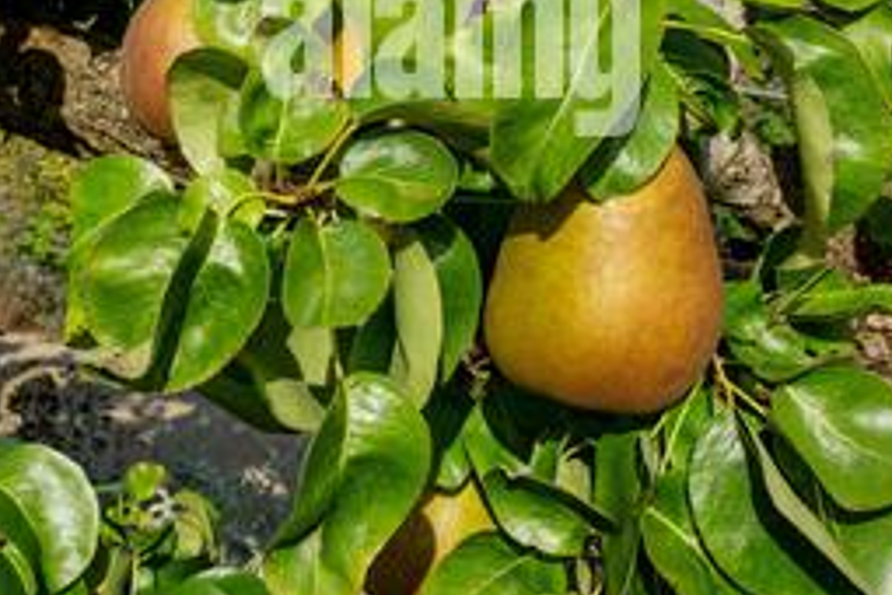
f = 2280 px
1. Can I get the width of the ripe pear at x=610, y=295, in centimeters? A rough figure will do. Tell me briefly.
Best guess: 7 cm.
2. Give an estimate of the distance between the ripe pear at x=610, y=295 and the green leaf at x=348, y=502. Answer in centimeters. A rough figure will do. Tell me briefly.
Just about 10 cm.
